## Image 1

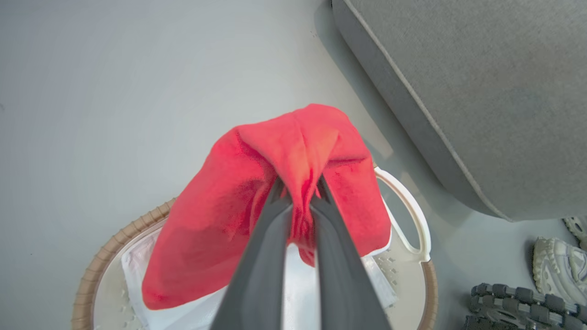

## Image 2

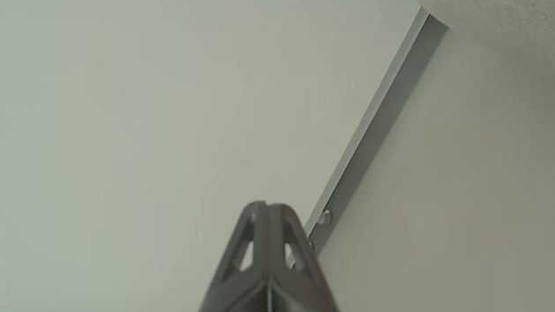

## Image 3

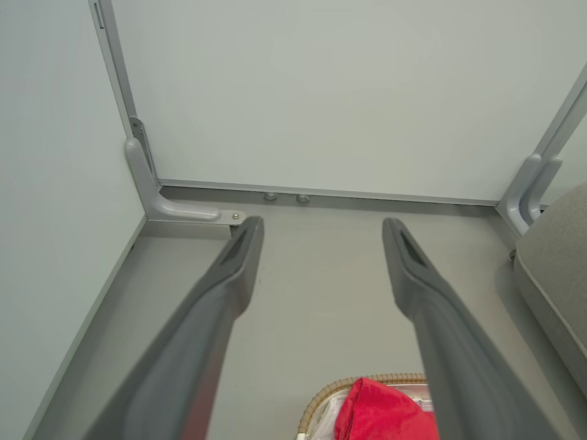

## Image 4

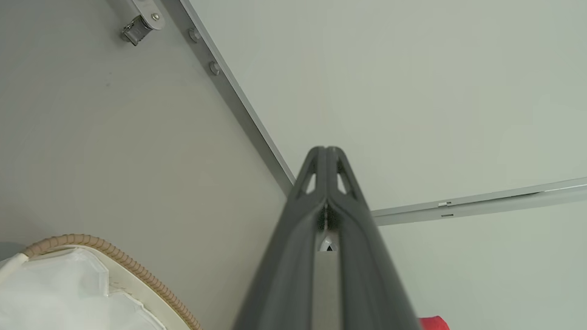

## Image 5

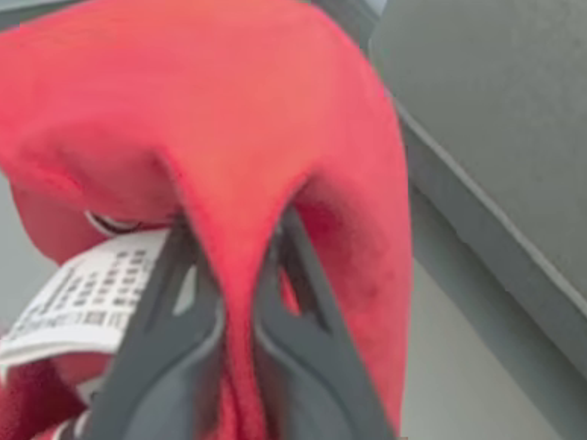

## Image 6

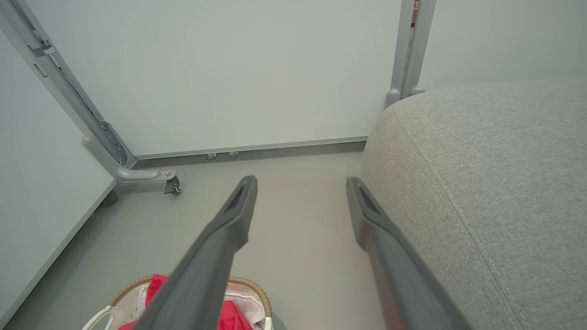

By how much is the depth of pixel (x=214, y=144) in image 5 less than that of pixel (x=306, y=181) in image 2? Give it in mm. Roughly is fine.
729 mm.
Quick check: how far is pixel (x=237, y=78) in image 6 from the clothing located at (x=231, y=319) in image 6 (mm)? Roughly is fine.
About 583 mm.
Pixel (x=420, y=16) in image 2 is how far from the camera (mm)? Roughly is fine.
About 718 mm.
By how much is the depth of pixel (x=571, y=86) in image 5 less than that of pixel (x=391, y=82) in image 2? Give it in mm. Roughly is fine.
288 mm.
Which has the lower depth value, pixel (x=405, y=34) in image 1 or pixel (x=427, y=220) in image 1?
Pixel (x=405, y=34) in image 1.
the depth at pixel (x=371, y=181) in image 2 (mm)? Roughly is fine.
About 847 mm.
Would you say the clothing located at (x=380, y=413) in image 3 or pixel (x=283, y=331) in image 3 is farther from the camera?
Pixel (x=283, y=331) in image 3.
